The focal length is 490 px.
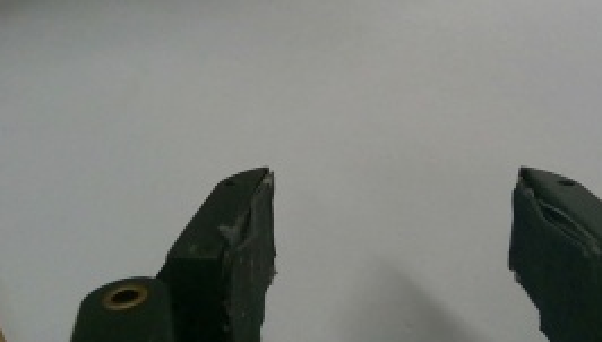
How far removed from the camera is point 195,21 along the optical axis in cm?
25.7

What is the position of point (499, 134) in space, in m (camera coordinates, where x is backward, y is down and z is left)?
(-0.177, -0.013, -0.074)

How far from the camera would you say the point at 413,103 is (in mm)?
195

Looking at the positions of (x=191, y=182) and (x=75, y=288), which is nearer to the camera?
(x=75, y=288)

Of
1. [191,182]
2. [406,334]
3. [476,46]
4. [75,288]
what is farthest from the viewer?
[476,46]

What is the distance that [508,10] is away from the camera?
0.24 m

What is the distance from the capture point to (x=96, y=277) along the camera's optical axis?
15.4 centimetres

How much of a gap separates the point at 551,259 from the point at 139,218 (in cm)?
13.1

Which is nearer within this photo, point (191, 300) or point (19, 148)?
point (191, 300)

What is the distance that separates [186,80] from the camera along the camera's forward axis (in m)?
0.22

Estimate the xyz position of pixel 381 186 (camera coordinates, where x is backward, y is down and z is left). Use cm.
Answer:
(-16.6, 0.5, -2.8)

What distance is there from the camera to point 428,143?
0.583 ft

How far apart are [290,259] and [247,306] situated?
70mm

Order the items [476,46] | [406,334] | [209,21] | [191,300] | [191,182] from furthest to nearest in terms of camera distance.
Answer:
[209,21]
[476,46]
[191,182]
[406,334]
[191,300]

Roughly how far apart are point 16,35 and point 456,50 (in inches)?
8.63

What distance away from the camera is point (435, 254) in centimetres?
14.5

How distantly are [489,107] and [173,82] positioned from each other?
0.14 m

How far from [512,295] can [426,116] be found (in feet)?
0.26

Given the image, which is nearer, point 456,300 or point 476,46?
point 456,300

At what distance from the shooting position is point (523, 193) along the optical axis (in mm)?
88

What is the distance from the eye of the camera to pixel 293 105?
0.20 m

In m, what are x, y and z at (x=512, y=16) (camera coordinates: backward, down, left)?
(-0.233, -0.076, -0.104)

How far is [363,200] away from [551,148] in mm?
72
